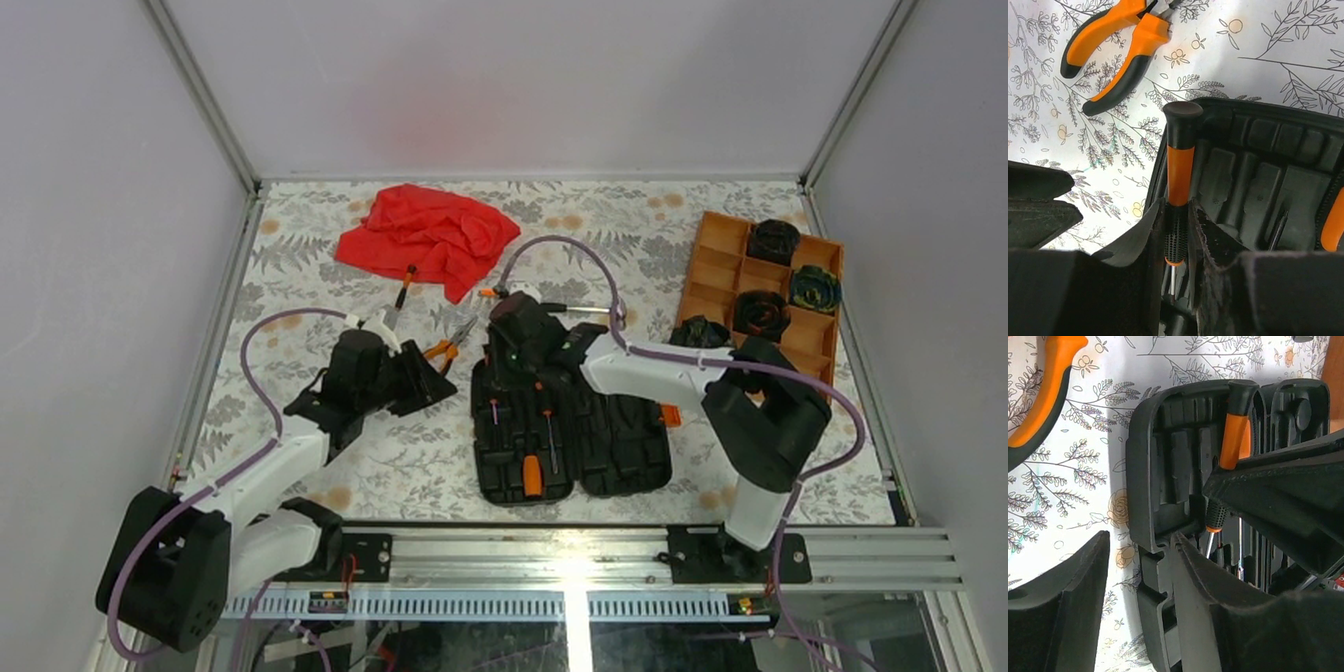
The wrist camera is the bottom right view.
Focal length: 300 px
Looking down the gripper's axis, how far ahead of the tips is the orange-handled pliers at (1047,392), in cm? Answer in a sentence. The fingertips would come level with the orange-handled pliers at (1047,392) after a forward move of 6.2 cm.
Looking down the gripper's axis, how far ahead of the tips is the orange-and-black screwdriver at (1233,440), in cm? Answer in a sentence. The fingertips would come level with the orange-and-black screwdriver at (1233,440) after a forward move of 5.2 cm.
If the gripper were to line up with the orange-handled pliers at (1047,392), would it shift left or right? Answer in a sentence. The orange-handled pliers at (1047,392) is positioned to the gripper's left.
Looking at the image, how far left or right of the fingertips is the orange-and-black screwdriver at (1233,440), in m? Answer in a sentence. The left-right offset of the orange-and-black screwdriver at (1233,440) with respect to the end effector is 0.053 m right.
